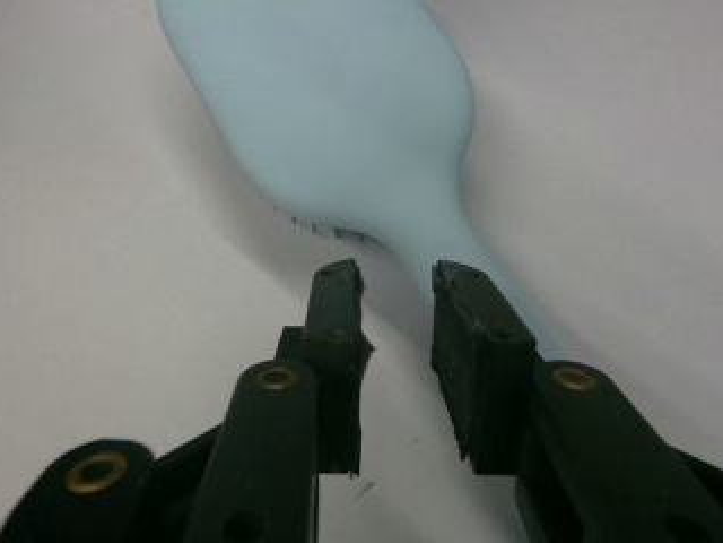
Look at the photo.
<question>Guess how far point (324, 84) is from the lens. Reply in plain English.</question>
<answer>134 millimetres.</answer>
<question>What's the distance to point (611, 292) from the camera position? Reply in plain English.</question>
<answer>Its depth is about 146 millimetres.</answer>
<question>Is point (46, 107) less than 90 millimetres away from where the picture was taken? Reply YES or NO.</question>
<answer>NO</answer>
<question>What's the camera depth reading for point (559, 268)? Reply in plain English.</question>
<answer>Somewhere near 150 millimetres.</answer>
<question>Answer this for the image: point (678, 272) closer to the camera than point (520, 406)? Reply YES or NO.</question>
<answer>NO</answer>
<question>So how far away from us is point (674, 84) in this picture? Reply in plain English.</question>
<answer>That's 164 millimetres.</answer>
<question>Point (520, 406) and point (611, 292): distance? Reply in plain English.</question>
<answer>About 88 millimetres, straight-line.</answer>
